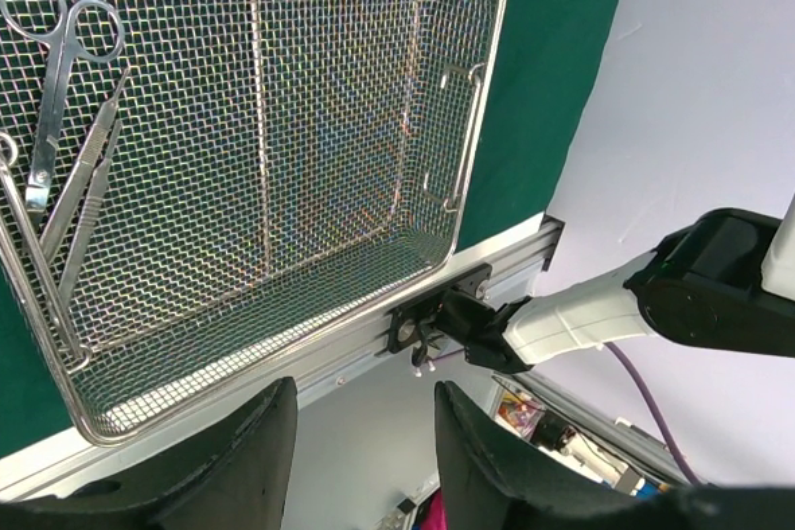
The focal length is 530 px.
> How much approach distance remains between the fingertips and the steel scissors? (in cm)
18.0 cm.
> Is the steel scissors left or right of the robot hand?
Left.
